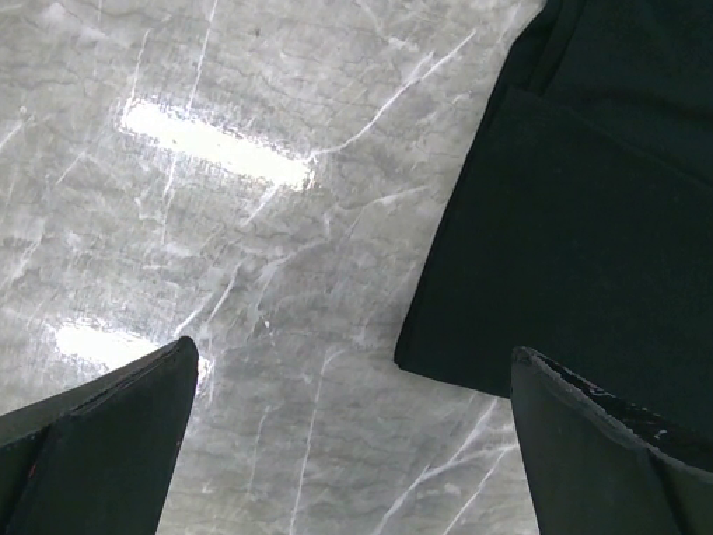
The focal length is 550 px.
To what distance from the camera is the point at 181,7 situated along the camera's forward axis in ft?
0.744

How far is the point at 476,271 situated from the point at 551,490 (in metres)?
0.149

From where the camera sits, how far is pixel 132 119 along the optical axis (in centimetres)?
22.8

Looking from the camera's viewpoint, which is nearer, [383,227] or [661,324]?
[383,227]

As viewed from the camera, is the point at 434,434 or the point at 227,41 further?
the point at 434,434

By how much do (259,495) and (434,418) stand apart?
89 mm

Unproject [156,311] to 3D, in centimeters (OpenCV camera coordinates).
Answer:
(-8.5, 1.9, 23.5)

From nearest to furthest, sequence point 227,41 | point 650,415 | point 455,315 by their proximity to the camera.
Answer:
1. point 650,415
2. point 227,41
3. point 455,315

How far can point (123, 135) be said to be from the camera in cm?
22.8

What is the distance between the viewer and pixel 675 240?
0.266m

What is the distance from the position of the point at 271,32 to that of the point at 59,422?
189mm

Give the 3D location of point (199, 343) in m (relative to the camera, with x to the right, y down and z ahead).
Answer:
(-0.068, 0.033, 0.239)

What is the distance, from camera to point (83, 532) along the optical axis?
0.093m

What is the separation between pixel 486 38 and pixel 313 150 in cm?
9.3

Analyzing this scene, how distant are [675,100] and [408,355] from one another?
176 mm

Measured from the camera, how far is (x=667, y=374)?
0.272 metres

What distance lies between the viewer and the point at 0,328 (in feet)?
0.744

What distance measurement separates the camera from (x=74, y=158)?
22.6cm

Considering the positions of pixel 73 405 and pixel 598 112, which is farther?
pixel 598 112

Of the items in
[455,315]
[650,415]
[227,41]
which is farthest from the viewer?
[455,315]

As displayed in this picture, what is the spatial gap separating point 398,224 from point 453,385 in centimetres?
8.1

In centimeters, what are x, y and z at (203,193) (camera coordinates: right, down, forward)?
(-6.4, -3.1, 23.4)

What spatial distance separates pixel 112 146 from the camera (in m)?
0.227
